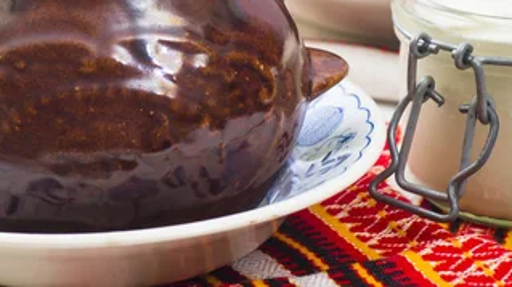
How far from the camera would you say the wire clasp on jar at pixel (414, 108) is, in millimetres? 779 millimetres
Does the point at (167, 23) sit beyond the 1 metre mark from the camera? No
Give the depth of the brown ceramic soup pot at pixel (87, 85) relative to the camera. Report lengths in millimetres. 697 millimetres
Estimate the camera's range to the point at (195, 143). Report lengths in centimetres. 70.6 centimetres
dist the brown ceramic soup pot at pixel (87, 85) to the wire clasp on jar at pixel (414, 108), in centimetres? 13.8 centimetres
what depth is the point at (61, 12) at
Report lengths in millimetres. 704 millimetres
